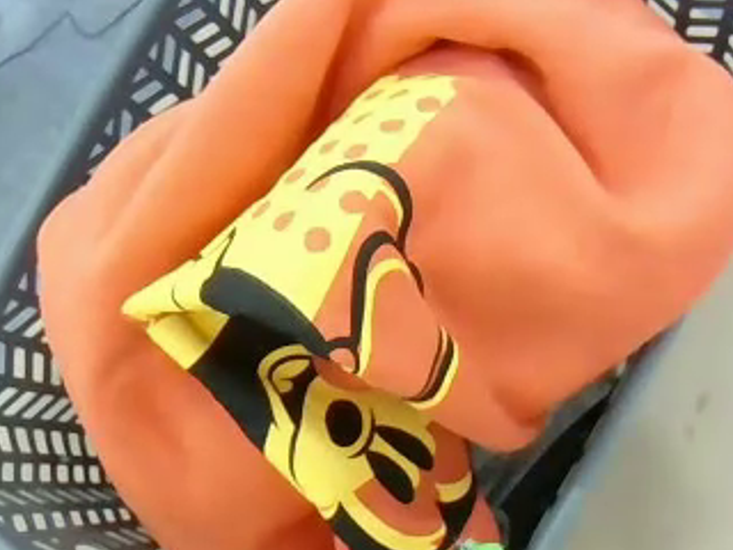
Input: The orange-red garment is how far from the camera?
Output: 7.5 inches
Input: How wide does the orange-red garment measure?
Output: 5.3 inches
